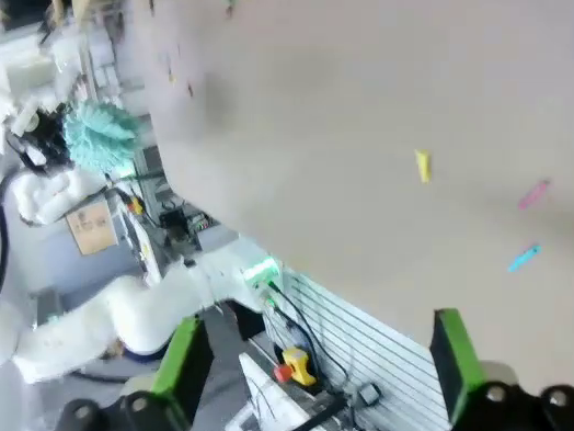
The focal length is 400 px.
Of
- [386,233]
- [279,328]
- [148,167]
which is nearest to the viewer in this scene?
[386,233]

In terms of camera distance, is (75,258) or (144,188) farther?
(75,258)

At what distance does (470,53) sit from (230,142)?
40.5 cm

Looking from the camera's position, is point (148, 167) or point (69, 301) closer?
point (148, 167)

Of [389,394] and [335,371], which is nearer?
[389,394]

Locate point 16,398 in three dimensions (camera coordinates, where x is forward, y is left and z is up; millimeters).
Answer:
(2931, 2646, -1770)

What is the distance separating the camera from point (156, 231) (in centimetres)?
295.4

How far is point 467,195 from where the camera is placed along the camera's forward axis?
270 mm

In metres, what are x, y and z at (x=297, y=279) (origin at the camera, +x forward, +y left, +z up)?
(0.855, -0.022, -0.138)

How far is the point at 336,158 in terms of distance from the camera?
0.38 metres

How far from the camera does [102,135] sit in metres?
0.45

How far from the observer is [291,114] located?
0.42 m

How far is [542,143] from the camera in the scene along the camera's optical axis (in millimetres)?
206

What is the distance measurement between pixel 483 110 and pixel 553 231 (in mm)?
94

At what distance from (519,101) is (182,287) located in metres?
0.75

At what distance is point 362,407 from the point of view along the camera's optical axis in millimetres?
747

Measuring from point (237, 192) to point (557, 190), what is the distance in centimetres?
48.0

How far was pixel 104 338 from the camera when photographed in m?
0.75

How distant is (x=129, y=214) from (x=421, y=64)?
314.1 centimetres

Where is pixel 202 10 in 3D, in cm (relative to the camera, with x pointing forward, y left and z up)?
(52.0, 12.8, 29.9)

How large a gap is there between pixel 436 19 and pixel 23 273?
484.1 cm

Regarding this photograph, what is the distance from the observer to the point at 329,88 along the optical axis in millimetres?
359

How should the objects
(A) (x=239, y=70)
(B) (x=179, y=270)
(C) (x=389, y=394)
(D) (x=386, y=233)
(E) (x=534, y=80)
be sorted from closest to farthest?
(E) (x=534, y=80)
(D) (x=386, y=233)
(A) (x=239, y=70)
(C) (x=389, y=394)
(B) (x=179, y=270)
